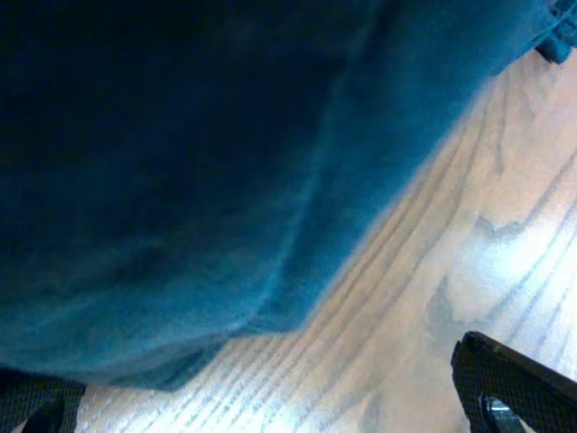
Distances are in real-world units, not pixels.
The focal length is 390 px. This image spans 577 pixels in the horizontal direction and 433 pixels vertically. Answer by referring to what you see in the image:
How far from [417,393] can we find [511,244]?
12.6 cm

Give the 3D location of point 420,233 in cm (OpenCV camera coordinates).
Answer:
(7.6, 1.0, 22.8)

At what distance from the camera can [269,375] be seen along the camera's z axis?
167 mm

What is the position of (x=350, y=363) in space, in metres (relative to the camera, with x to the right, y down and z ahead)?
(0.029, 0.069, 0.185)

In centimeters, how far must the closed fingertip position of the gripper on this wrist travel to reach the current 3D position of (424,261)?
15.3

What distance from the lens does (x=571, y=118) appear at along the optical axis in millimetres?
346

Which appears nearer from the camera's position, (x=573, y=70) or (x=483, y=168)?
(x=483, y=168)

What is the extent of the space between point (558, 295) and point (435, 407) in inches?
5.28

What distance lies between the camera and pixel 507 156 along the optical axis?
0.29 meters

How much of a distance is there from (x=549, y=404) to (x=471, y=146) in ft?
0.78

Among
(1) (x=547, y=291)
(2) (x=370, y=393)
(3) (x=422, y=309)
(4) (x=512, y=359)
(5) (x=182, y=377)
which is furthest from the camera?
(1) (x=547, y=291)

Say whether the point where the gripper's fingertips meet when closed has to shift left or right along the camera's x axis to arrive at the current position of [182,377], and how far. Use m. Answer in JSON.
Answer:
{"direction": "left", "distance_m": 0.037}

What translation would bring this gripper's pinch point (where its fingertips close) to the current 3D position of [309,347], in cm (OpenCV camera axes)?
(1.4, 2.6, 8.3)

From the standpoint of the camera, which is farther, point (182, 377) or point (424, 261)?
point (424, 261)

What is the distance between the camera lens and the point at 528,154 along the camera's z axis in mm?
301

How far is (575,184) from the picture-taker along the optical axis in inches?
12.48

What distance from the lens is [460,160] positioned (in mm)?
263

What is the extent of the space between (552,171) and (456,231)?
0.424 feet

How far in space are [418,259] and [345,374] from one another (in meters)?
0.08

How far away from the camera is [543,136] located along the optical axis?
0.32 metres

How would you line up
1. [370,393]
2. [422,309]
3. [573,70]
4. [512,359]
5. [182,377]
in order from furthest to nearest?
[573,70] → [422,309] → [370,393] → [182,377] → [512,359]

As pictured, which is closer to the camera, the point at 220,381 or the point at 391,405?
the point at 220,381

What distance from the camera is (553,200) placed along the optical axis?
29.7 centimetres

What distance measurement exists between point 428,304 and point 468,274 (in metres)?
0.04

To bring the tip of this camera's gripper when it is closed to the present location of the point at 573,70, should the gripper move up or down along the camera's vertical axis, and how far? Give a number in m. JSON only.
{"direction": "up", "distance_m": 0.171}

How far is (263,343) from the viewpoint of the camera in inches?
6.68

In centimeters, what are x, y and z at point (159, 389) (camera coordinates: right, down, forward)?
(-5.0, 6.6, 14.7)
